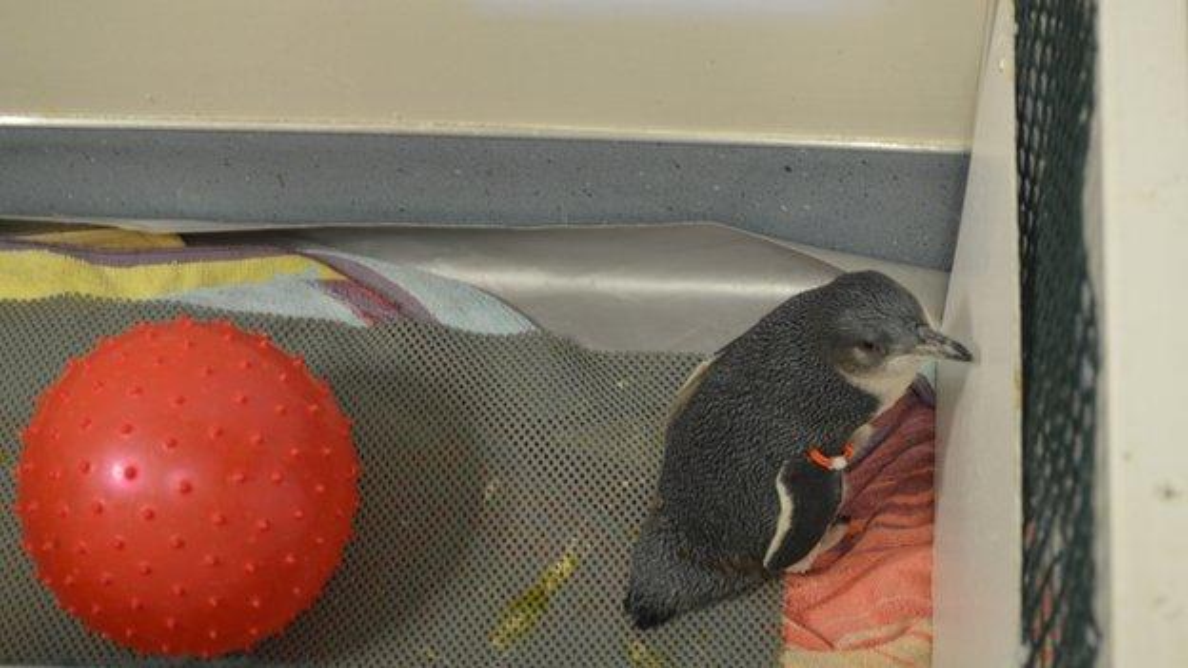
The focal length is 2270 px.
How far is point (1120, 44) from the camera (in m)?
1.242
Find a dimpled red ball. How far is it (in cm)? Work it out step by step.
Pixel: (185, 490)
Edge pixels: (25, 528), (353, 448)
Size in pixels = sqrt((353 - 25)^2 + (528 - 448)^2) = 338 px
Real size: about 20.2 cm
Depth = focal length * real size / size in pixels = 2270 * 20.2 / 338 = 135.7 cm
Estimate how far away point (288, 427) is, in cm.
137.4
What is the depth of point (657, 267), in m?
1.814
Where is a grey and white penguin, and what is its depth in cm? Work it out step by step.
Pixel: (773, 440)
Edge pixels: (636, 623), (895, 284)
Size in pixels = sqrt((895 - 636)^2 + (623 - 284)^2) = 427 px
Real size: about 28.1 cm
Depth = focal length * real size / size in pixels = 2270 * 28.1 / 427 = 149.4 cm
